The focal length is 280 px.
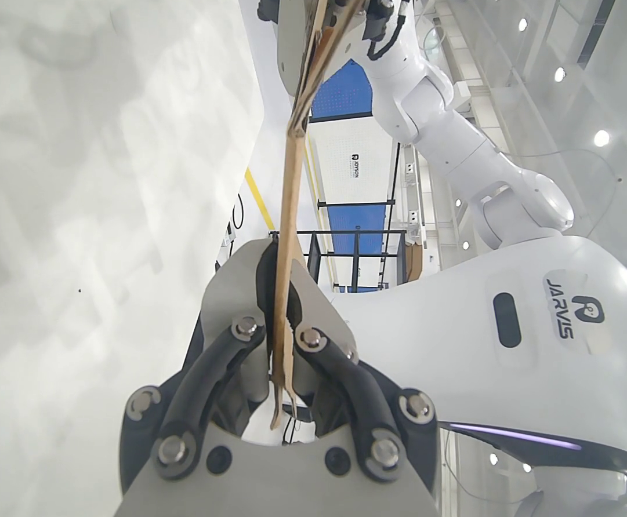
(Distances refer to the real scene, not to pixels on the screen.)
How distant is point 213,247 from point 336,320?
0.364 m

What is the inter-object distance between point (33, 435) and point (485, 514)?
580.4 centimetres

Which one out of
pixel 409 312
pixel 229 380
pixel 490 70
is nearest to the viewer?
pixel 229 380

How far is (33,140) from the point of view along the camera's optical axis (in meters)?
0.163

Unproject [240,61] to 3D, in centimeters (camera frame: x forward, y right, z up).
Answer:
(49.7, -13.2, 36.5)

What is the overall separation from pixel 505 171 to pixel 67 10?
1.871 feet

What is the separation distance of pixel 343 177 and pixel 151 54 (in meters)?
3.627

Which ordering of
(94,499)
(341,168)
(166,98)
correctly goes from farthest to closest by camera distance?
(341,168), (166,98), (94,499)

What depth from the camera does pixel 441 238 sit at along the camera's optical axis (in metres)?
5.277

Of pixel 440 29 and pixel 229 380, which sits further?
pixel 440 29

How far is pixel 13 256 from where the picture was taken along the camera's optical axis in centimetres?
15.2

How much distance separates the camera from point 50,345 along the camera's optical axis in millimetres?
177

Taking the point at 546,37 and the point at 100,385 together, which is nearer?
the point at 100,385

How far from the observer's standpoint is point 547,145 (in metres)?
4.150

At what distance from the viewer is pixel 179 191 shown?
33.2 centimetres

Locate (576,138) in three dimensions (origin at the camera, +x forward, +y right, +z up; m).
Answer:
(3.740, 3.414, 1.561)

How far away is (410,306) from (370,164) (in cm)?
341.3

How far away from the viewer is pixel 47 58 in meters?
0.167

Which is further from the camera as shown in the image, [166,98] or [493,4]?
[493,4]

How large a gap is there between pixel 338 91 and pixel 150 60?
10.116 feet

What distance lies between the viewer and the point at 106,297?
0.748ft

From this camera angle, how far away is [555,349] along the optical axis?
0.307 m

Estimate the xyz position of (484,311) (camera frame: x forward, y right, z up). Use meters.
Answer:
(0.373, 0.219, -0.068)
